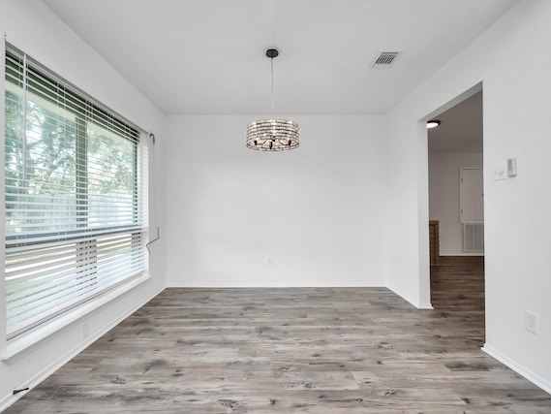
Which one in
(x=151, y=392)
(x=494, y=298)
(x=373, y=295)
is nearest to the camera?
(x=151, y=392)

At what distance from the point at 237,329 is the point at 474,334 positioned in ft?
7.21

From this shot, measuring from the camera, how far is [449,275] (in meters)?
4.97

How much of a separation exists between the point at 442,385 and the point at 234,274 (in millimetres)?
2937

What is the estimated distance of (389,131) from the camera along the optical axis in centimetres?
420

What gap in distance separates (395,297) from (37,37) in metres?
4.37

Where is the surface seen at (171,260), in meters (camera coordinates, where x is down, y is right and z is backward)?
(0.80, -1.56, -4.23)

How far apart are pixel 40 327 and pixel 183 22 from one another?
241 cm

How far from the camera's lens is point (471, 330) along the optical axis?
273 centimetres

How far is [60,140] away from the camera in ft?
7.03

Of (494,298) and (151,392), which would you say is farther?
(494,298)

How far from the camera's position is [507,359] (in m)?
2.11

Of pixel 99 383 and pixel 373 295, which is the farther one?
pixel 373 295

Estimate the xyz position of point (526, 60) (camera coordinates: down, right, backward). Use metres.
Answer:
(-0.98, 1.69, -1.94)

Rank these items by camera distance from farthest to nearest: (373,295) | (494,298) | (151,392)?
(373,295) > (494,298) > (151,392)

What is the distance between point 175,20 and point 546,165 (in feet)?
8.89

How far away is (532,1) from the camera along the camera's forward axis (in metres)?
1.89

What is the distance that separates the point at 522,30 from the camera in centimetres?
197

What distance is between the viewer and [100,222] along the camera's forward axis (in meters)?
2.65

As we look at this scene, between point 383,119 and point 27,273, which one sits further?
point 383,119

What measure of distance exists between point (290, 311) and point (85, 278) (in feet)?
6.77

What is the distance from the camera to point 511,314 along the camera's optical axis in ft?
6.88

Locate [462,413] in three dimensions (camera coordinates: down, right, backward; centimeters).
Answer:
(116, 105, -162)
